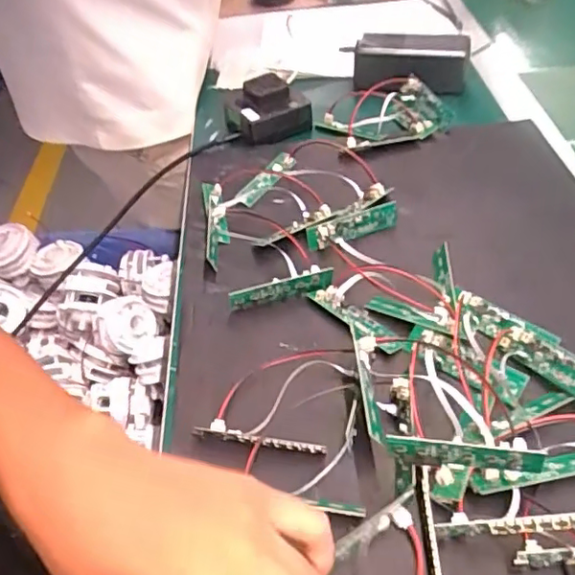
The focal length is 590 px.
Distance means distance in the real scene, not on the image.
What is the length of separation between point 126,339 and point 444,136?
426 mm

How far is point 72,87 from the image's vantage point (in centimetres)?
62.7

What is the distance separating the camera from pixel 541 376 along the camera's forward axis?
0.382 m

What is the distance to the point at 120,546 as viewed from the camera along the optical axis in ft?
0.758

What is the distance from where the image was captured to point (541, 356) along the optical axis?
15.11 inches

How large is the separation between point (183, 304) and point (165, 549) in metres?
0.253

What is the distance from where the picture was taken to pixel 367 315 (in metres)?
0.431

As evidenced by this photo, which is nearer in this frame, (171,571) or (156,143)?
(171,571)

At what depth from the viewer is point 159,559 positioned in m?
0.227

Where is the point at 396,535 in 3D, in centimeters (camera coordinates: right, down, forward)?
(6.0, 13.7, 32.4)

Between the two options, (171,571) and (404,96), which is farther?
(404,96)

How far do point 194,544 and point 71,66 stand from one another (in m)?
0.536

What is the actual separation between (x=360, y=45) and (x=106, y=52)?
257 millimetres

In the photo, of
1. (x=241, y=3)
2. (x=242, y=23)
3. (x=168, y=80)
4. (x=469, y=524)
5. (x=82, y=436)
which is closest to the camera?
(x=82, y=436)

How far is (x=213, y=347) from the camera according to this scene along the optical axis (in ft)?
1.408

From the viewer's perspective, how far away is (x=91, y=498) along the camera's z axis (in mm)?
243

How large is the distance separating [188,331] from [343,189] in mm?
193

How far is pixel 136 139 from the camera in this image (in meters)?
0.645

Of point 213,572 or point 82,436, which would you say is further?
point 82,436

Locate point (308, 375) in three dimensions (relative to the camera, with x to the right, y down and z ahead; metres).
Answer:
(0.014, 0.059, 0.394)

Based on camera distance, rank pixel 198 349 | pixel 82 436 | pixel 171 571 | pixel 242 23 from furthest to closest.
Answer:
1. pixel 242 23
2. pixel 198 349
3. pixel 82 436
4. pixel 171 571

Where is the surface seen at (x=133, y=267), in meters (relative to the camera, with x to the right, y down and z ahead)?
(-0.205, -0.026, 0.781)

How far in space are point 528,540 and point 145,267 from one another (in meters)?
0.585
